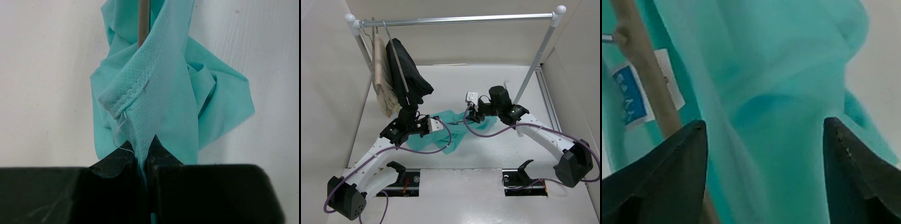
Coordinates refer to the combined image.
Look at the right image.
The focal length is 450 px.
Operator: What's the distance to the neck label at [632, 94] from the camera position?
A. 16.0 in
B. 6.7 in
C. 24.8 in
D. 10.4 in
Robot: B
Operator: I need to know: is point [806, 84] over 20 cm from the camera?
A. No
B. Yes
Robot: B
